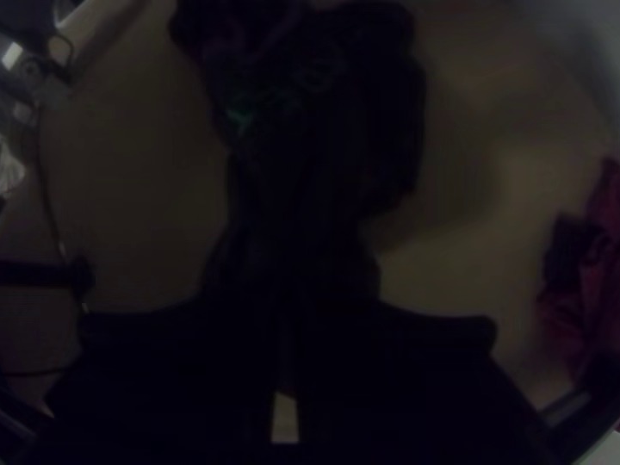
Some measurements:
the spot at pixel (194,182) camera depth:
29.6 centimeters.
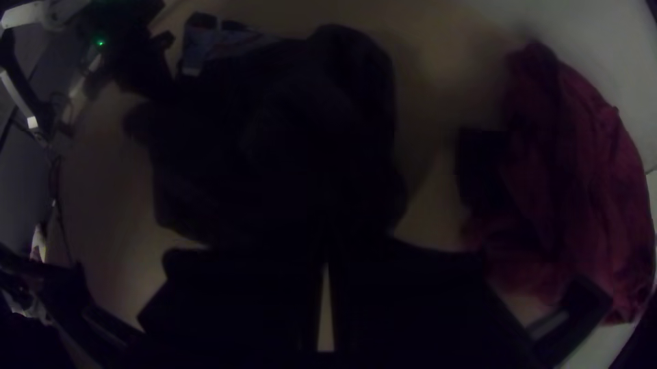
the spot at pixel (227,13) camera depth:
32.8 centimeters.
